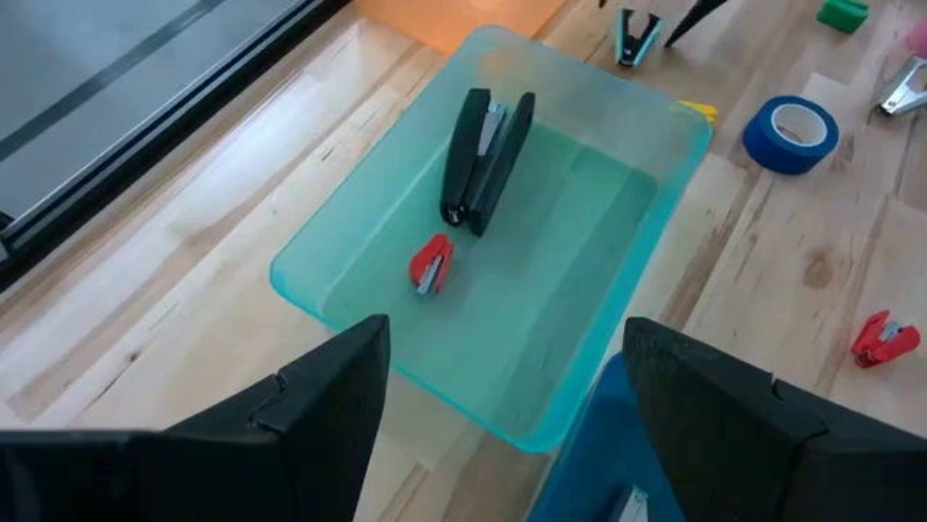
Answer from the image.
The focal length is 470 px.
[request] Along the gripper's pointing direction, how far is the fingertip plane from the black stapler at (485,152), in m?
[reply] Approximately 0.267 meters
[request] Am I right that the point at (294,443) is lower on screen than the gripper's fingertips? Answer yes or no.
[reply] Yes
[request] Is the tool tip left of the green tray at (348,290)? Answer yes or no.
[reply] No
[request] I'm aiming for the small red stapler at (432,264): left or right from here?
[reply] Left
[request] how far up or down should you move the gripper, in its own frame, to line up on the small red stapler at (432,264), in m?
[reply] 0.055 meters down
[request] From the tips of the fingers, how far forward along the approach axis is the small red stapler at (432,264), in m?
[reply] Approximately 0.209 meters
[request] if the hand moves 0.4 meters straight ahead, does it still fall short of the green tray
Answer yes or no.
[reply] No
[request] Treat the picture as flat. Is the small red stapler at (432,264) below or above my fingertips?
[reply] Above
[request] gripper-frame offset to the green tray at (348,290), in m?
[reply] 0.095 meters left, then 0.076 meters down, then 0.212 meters forward
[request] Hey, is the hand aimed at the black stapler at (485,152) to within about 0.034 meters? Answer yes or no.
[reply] Yes
